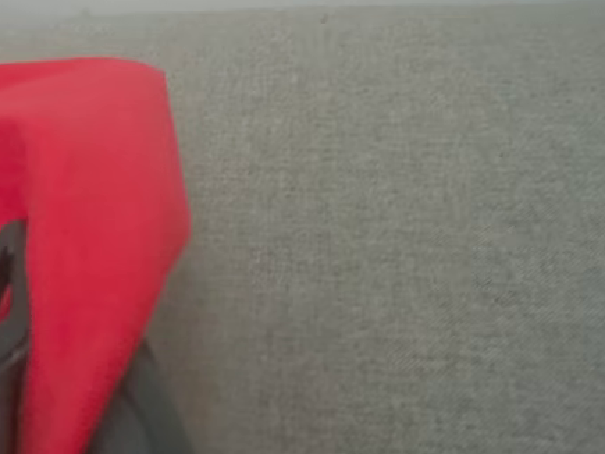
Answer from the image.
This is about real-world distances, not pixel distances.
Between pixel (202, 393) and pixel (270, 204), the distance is 58 mm.
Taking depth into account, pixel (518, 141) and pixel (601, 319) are 59 mm apart.
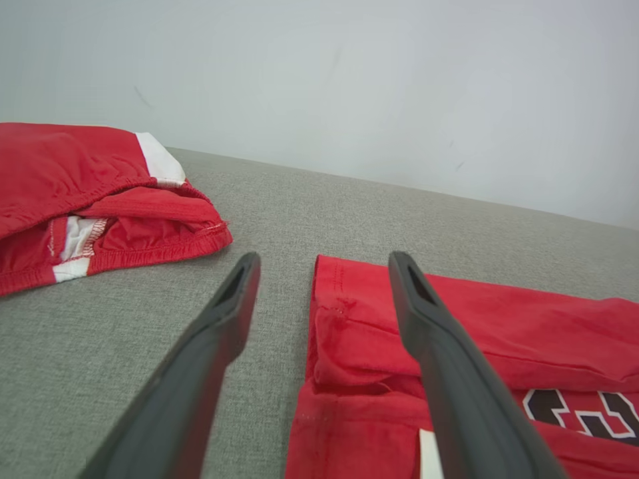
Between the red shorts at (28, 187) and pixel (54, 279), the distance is 69 mm.
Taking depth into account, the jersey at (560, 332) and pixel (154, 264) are 265 mm apart.
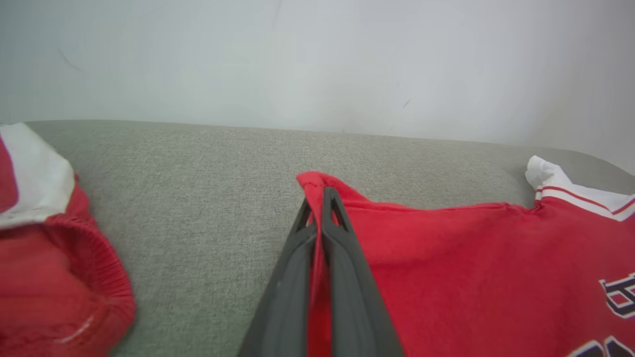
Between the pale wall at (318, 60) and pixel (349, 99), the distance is 91 mm.
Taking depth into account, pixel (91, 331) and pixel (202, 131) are 219 mm apart.
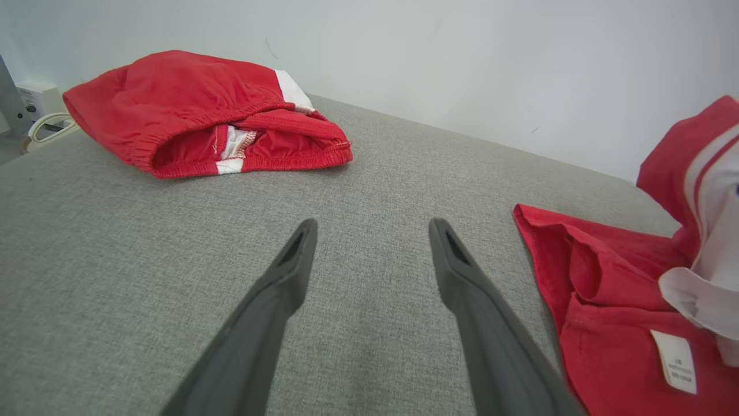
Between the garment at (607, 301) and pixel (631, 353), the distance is 29 mm.
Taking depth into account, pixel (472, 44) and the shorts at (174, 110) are 485 mm apart.
